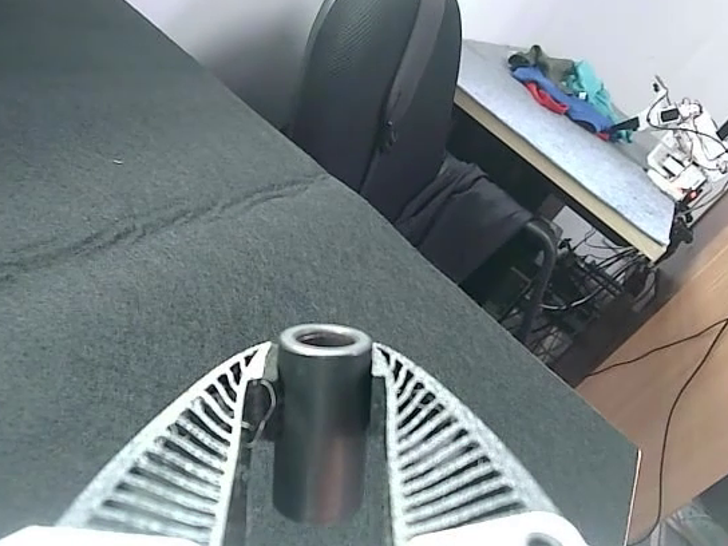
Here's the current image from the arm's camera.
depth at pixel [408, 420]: 4.2 in
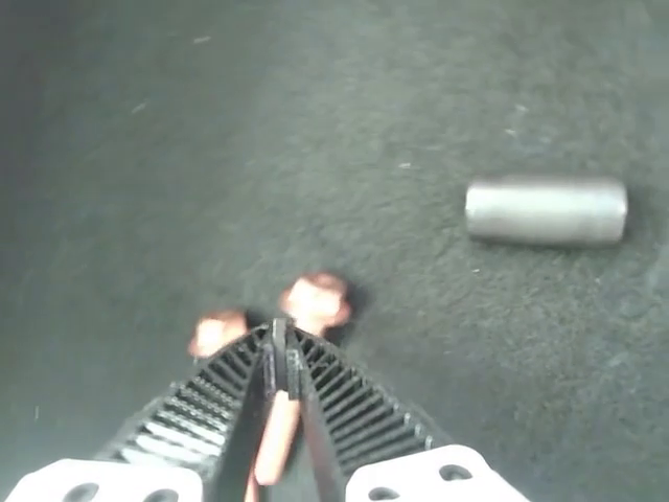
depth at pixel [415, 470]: 3.0 in
